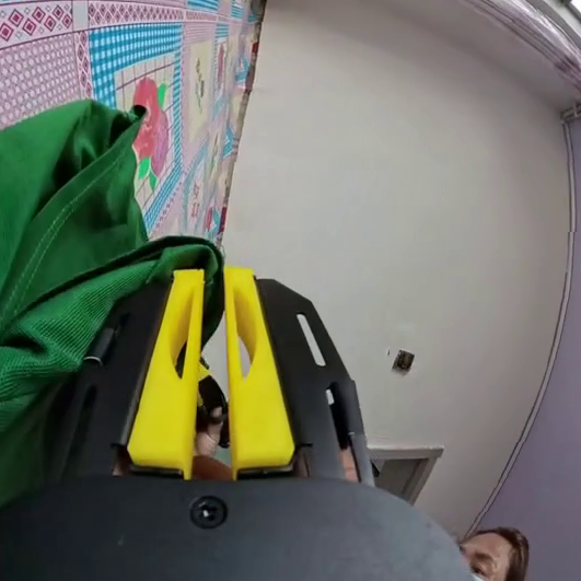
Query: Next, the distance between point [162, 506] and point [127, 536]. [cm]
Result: 0.9 cm
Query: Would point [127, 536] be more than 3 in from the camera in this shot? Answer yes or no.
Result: no
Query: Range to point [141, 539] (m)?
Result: 0.039 m
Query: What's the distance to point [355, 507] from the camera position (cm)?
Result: 5.2 cm
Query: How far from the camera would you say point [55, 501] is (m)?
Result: 0.039 m
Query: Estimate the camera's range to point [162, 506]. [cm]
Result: 4.5 cm
